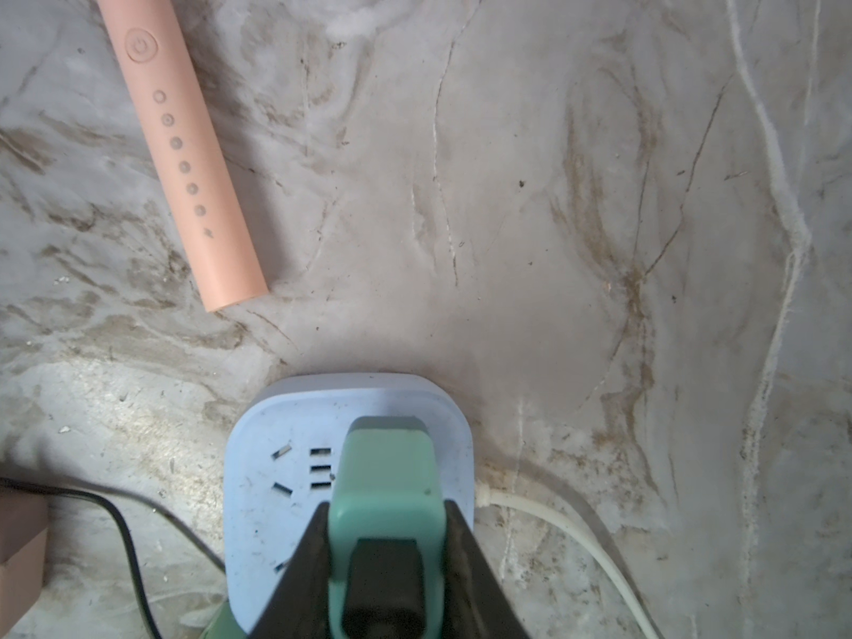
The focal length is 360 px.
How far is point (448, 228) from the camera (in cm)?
16.4
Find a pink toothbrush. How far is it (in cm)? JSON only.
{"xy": [183, 155], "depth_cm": 12.8}
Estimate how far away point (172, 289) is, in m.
0.151
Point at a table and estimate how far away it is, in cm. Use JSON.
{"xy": [548, 222], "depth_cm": 17.0}
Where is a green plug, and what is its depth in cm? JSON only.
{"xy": [382, 443], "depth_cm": 9.9}
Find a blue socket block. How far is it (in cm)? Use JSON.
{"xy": [267, 443], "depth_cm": 13.2}
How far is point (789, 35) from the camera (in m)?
0.179
